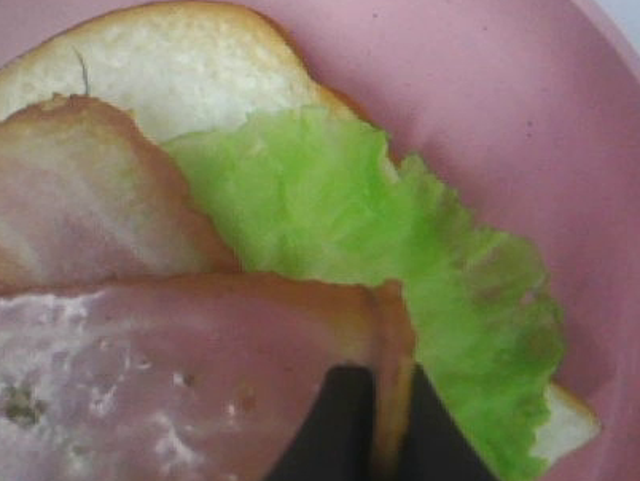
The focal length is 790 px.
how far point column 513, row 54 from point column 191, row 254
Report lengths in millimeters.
82 mm.

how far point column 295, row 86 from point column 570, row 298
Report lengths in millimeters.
81 mm.

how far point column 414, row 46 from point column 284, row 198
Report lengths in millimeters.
49 mm.

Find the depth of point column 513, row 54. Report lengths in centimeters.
17.1 cm.

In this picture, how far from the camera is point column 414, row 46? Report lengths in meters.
0.174 m.

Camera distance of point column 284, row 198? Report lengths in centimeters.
15.4 cm.

